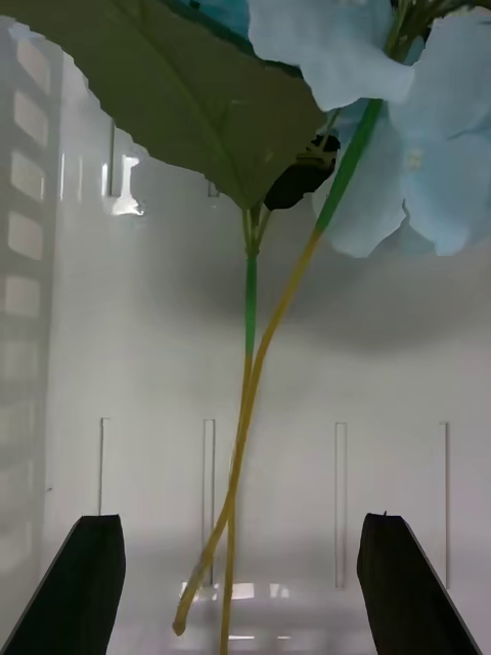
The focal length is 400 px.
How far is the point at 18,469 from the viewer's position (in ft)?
0.539

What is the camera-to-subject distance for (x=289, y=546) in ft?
0.590

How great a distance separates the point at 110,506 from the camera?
7.15 inches

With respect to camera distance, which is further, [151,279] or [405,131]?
[151,279]

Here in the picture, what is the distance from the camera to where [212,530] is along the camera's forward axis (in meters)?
0.181

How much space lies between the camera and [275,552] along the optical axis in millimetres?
180

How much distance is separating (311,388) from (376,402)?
0.101ft

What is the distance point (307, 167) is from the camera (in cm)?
15.7

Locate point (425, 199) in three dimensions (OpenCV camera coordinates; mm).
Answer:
(54, -38, 118)

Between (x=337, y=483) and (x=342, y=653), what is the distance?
2.88 inches

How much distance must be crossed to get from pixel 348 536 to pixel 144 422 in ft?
0.347

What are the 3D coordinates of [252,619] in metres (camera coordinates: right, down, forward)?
(0.004, 0.131, 0.178)

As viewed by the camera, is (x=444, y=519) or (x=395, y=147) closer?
(x=395, y=147)

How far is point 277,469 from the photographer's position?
7.18 inches

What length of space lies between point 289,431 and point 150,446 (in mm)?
64

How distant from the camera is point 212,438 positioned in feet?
0.601

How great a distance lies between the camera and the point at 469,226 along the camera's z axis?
0.403 ft

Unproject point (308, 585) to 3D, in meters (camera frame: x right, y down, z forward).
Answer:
(0.029, 0.116, 0.179)

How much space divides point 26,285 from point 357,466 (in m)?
0.166

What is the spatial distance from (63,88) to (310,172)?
0.131 meters
